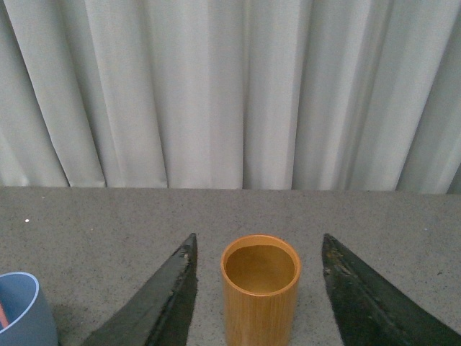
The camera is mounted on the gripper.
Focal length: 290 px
Shift needed to aim at the blue cup located at column 16, row 334, excluding any forward motion? Tell me briefly.
=> 217 millimeters left and 204 millimeters down, roughly.
How much does the wrist need to advance for the fingertips to be even with the blue cup located at column 16, row 334? Tell me briefly.
=> Still 87 millimeters.
